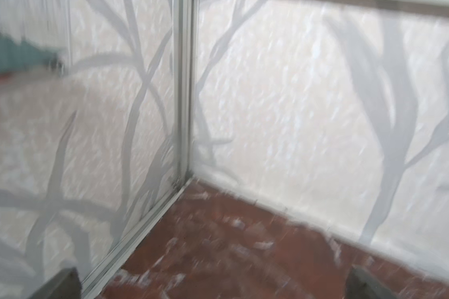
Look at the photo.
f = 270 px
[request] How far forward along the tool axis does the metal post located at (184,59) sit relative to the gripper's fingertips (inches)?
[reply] 17.4 in
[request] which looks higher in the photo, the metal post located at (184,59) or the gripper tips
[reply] the metal post located at (184,59)
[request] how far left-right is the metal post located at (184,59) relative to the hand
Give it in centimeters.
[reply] 4.8 cm left
